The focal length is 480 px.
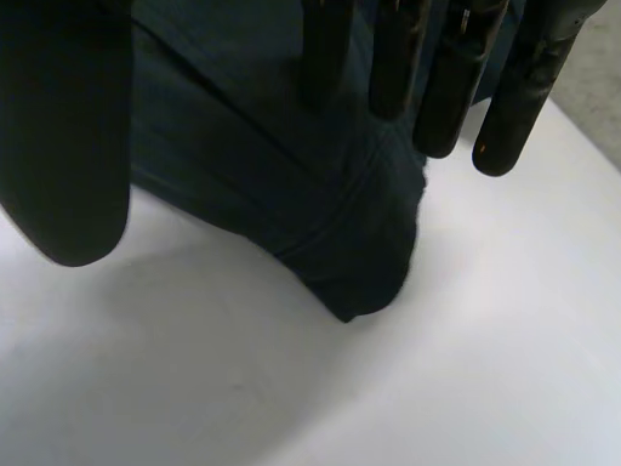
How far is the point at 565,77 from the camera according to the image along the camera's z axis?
55.4cm

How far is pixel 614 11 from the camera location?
0.509m

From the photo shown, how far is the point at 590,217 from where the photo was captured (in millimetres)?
425

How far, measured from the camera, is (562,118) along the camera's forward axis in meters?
0.547

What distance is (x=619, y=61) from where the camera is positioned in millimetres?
515

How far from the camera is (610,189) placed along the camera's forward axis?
48.6 cm

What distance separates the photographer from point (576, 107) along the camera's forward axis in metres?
0.553

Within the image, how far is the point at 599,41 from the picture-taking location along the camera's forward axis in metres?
0.524
